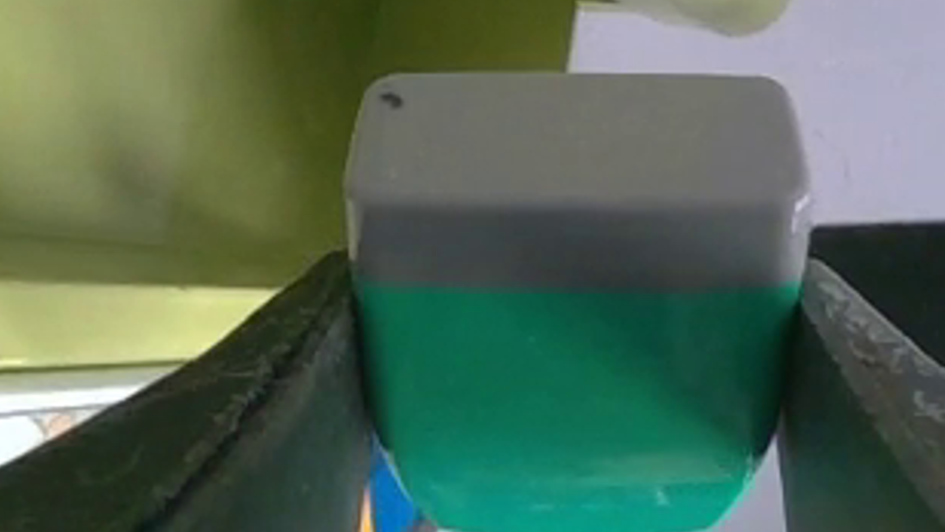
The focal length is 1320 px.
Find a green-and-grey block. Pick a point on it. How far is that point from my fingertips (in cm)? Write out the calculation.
Where the fingertips would meet: pixel (571, 278), depth ~ 14.9 cm
Green-and-grey block: pixel (579, 203), depth ~ 11.8 cm
Forward = object depth - fingertip depth = 11.8 - 14.9 = -3.1 cm
Right of the fingertips ~ 0.1 cm
Down from the fingertips ~ -1.1 cm
Distance = sqrt(forward**2 + right**2 + down**2) = sqrt((-3.1)**2 + 0.1**2 + (-1.1)**2) = 3.3 cm
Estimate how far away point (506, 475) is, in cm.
13.7
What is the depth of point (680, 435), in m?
0.134
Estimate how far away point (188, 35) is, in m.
0.266
